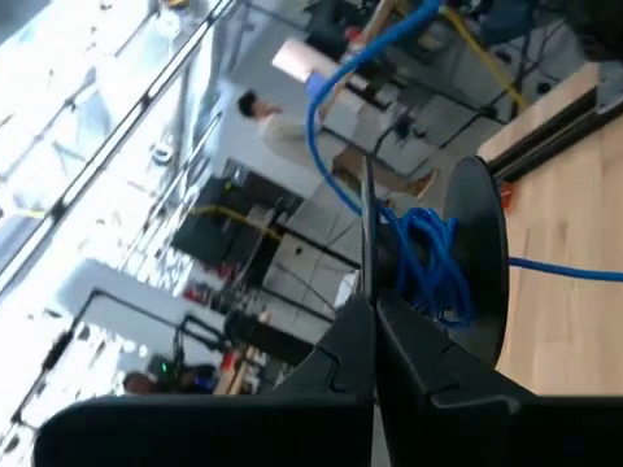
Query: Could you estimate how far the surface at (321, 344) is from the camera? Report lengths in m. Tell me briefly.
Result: The depth is 0.07 metres.
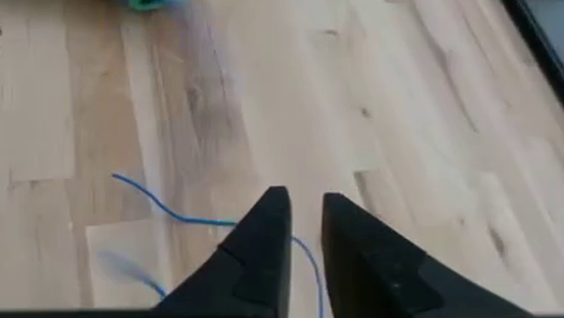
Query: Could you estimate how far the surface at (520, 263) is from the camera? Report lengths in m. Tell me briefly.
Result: The depth is 0.46 metres.
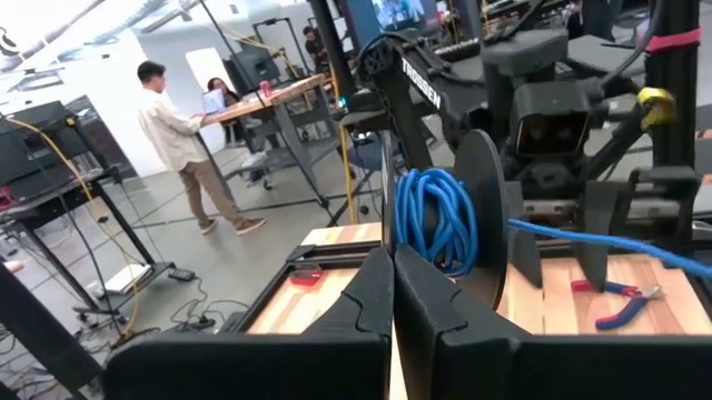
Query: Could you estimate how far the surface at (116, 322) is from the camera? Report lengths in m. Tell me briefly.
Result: The depth is 2.46 metres.
